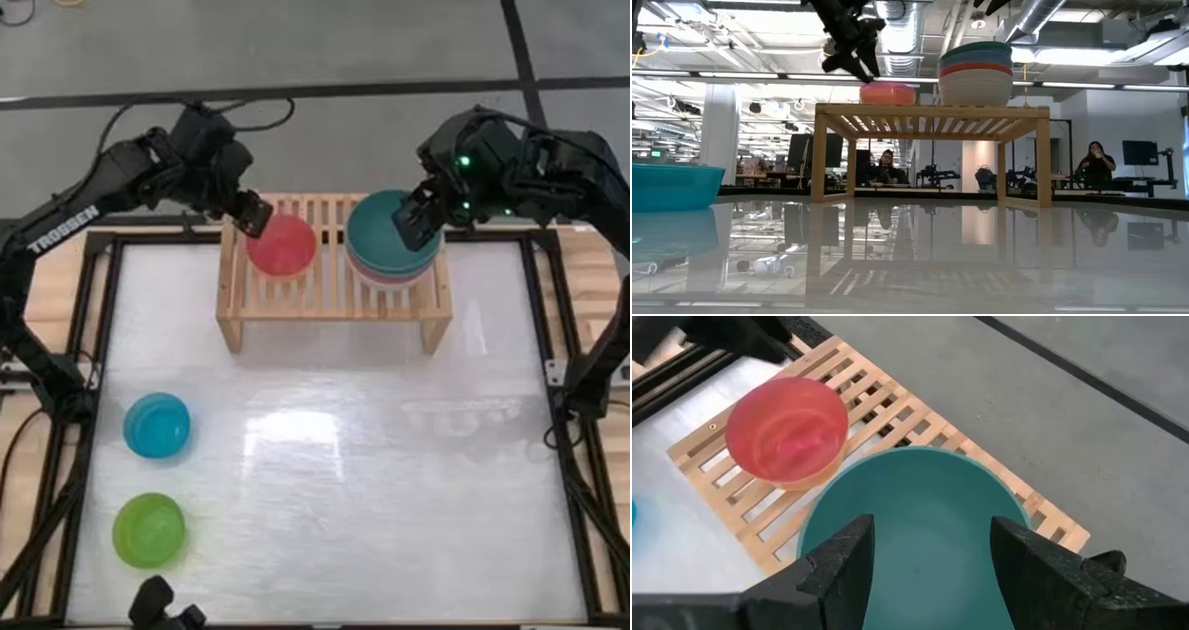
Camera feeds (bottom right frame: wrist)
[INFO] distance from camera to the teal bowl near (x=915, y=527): 11 in
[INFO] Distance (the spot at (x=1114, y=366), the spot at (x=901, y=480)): 80 in
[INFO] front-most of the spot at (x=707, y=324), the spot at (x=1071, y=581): The spot at (x=1071, y=581)
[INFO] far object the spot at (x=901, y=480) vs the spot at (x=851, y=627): The spot at (x=901, y=480)
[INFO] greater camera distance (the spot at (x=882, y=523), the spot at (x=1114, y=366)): The spot at (x=1114, y=366)
